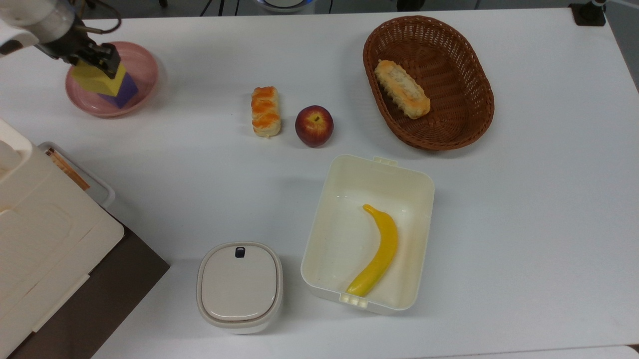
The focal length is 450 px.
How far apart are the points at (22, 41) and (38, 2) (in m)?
0.076
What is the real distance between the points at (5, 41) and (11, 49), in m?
0.020
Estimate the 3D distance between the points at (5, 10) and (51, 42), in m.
0.092
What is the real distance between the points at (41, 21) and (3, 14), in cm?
4.2
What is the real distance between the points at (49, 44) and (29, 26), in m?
0.060
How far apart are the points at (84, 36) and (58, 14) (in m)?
0.083
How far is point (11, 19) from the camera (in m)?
0.589
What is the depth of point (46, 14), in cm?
60.7
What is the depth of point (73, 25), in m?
0.675
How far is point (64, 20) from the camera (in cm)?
63.7
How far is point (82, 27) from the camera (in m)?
0.701
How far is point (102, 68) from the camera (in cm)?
78.2
